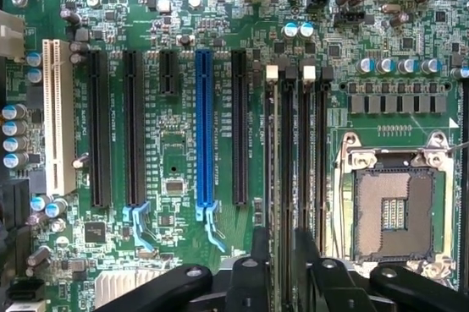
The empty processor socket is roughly 49 millimetres across.
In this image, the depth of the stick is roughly 199 millimetres.
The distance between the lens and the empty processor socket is 207 millimetres.
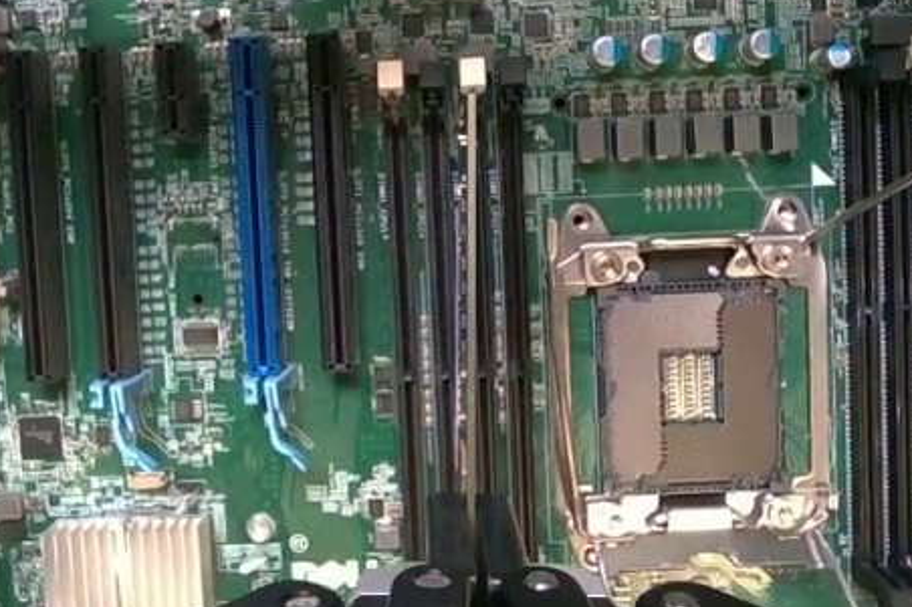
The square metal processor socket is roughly 48 millimetres across.
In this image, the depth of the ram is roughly 218 millimetres.
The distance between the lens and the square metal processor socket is 219 millimetres.
